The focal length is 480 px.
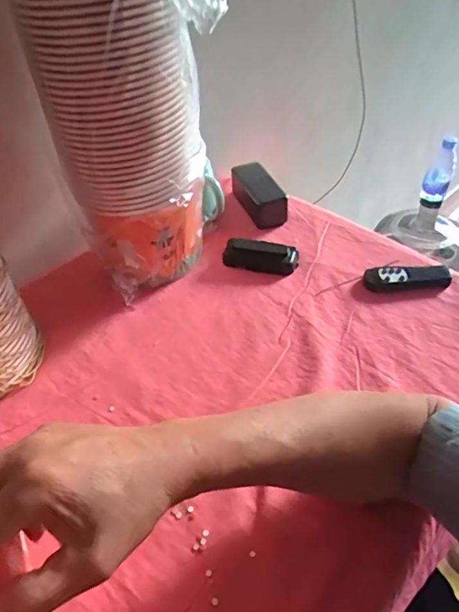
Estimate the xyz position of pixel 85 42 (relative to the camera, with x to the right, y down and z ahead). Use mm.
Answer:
(-139, -253, 460)

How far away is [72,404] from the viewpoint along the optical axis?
544mm

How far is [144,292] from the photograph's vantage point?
2.206 feet

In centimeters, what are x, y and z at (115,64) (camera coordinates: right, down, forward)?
(-11.2, -23.6, 46.9)

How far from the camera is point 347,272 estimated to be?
691 mm

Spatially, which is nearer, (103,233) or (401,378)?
(401,378)

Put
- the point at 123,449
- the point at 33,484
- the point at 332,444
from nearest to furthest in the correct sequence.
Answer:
the point at 33,484, the point at 123,449, the point at 332,444

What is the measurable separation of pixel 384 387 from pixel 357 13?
614 millimetres

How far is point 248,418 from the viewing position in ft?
1.178

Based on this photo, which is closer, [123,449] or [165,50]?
[123,449]

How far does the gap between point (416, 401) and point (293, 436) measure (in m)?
0.128

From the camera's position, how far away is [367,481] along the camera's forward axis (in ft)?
1.291

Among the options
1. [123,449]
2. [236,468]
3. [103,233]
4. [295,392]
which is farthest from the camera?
[103,233]

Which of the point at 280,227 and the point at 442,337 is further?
the point at 280,227

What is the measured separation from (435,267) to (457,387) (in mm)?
202

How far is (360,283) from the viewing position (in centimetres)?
65.3

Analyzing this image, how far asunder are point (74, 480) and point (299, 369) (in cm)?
34.7

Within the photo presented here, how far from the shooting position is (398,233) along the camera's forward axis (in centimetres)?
151.3

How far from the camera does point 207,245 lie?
2.413ft

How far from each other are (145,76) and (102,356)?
0.321 m

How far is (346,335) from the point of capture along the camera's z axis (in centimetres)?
60.8

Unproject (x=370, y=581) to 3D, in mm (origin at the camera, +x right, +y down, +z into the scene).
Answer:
(119, 233, 405)

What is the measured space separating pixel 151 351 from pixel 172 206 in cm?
18.1
